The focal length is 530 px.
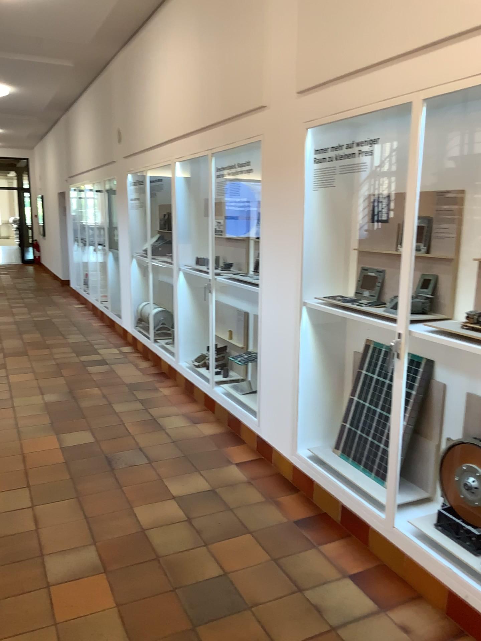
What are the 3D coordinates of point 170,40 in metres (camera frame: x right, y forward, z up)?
(-0.63, 4.82, 2.48)

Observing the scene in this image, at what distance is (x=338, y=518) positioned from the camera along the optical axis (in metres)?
2.88

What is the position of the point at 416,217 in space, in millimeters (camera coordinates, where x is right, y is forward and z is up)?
(865, 2607, 469)

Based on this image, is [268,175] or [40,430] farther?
[40,430]

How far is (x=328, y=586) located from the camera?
240cm

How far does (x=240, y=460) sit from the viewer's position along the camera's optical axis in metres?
3.60

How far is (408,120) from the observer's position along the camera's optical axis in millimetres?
2277

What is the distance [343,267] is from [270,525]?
1.55 m

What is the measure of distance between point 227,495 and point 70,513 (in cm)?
89

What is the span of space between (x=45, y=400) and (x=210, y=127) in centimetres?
270

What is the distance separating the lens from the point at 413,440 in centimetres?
282

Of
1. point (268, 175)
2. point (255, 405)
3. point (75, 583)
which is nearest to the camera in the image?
point (75, 583)

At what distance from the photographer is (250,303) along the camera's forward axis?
4023 millimetres

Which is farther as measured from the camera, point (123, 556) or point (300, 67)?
point (300, 67)

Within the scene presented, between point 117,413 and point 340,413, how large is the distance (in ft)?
6.41

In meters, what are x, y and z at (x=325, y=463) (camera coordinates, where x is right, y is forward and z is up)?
(0.51, 3.16, -0.89)

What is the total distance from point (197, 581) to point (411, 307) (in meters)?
1.65

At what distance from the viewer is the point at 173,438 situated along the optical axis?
155 inches

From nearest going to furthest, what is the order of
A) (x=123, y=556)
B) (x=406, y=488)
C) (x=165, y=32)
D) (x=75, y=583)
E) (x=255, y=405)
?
(x=75, y=583)
(x=123, y=556)
(x=406, y=488)
(x=255, y=405)
(x=165, y=32)

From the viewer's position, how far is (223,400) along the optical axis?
4.30 metres

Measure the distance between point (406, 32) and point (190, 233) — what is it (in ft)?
9.44

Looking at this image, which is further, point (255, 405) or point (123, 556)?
point (255, 405)

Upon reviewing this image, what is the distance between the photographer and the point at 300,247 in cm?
316
